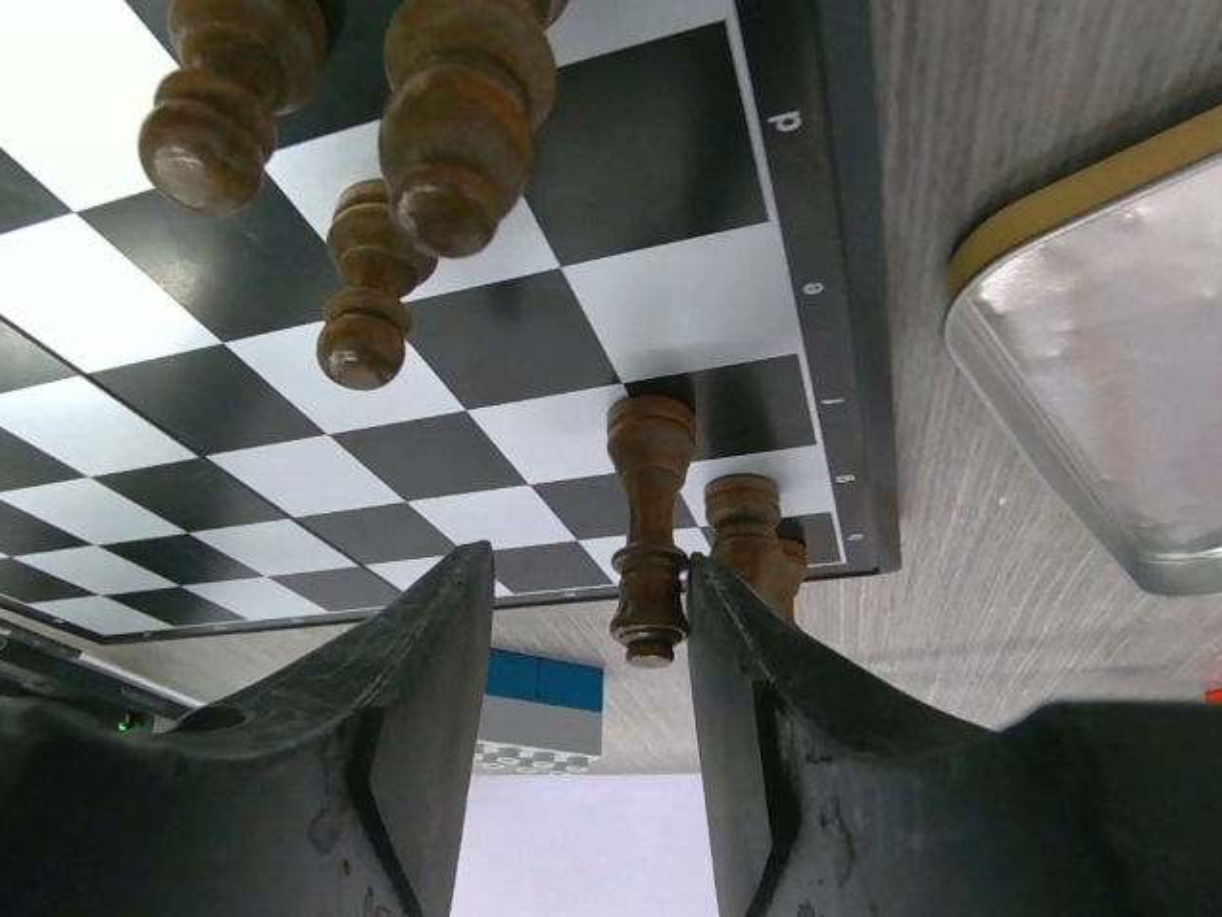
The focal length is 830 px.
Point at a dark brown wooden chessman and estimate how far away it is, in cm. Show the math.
Location: (467, 56)
Endpoints: (383, 123), (535, 130)
Apparent size = √((535 − 383)² + (130 − 123)²) = 152 px
Physical size ≈ 1.2 cm
Depth = focal length × physical size / apparent size = 830 × 1.2 / 152 = 6.6 cm
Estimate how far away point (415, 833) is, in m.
0.091
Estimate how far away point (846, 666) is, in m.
0.090
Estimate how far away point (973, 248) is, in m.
0.137
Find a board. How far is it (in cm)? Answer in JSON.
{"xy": [72, 433], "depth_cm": 17.3}
